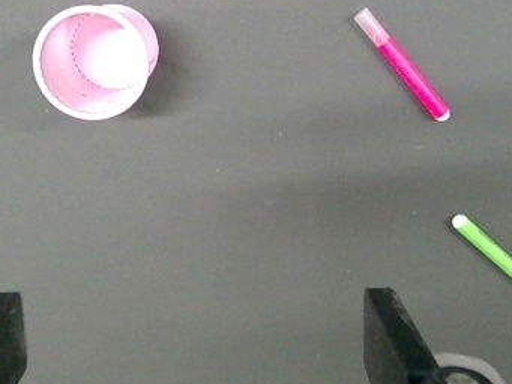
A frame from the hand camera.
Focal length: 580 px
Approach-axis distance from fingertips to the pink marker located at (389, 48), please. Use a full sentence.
Ignoring sideways offset, the pink marker located at (389, 48) is ahead of the fingertips along the gripper's pointing direction by 386 millimetres.
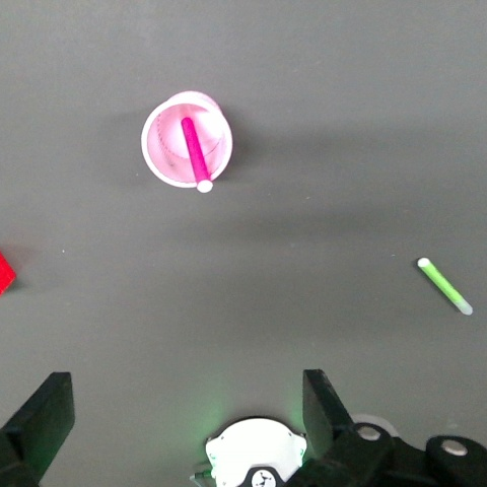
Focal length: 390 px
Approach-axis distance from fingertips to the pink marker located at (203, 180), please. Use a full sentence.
Ignoring sideways offset, the pink marker located at (203, 180) is ahead of the fingertips along the gripper's pointing direction by 239 millimetres.
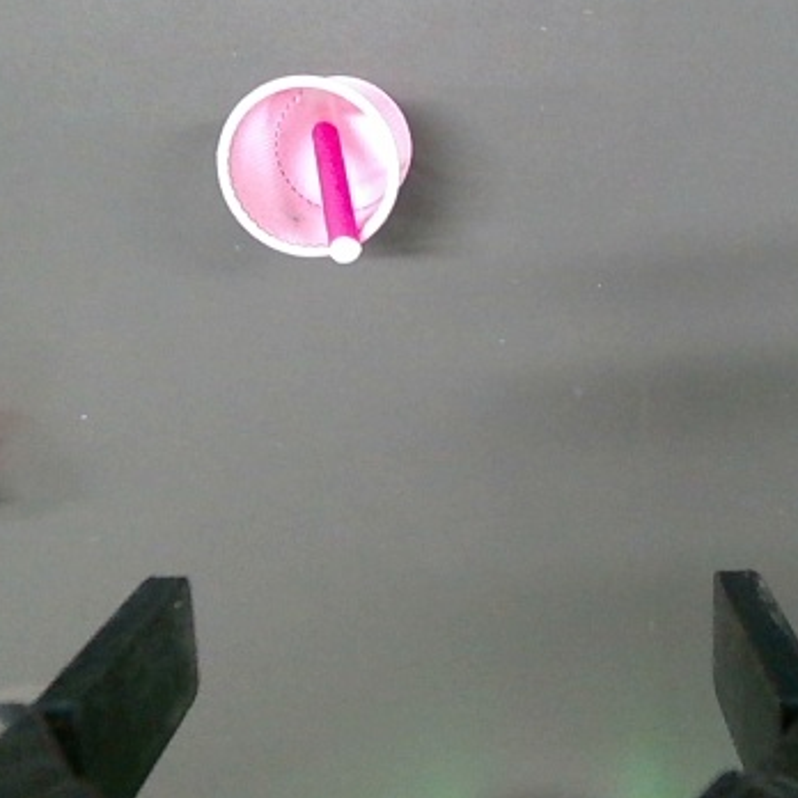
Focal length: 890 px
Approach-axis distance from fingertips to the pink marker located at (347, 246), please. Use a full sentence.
Ignoring sideways offset, the pink marker located at (347, 246) is ahead of the fingertips along the gripper's pointing direction by 275 millimetres.
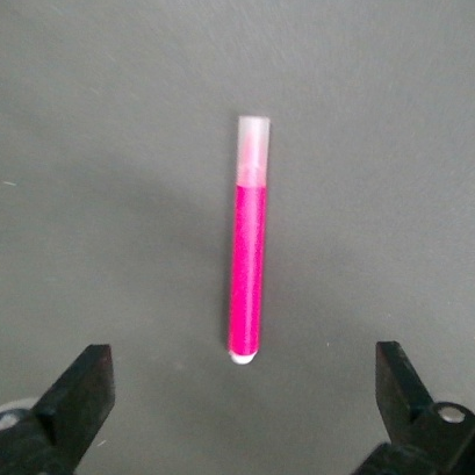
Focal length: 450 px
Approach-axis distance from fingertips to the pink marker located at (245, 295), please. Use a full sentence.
Ignoring sideways offset, the pink marker located at (245, 295) is ahead of the fingertips along the gripper's pointing direction by 76 millimetres.
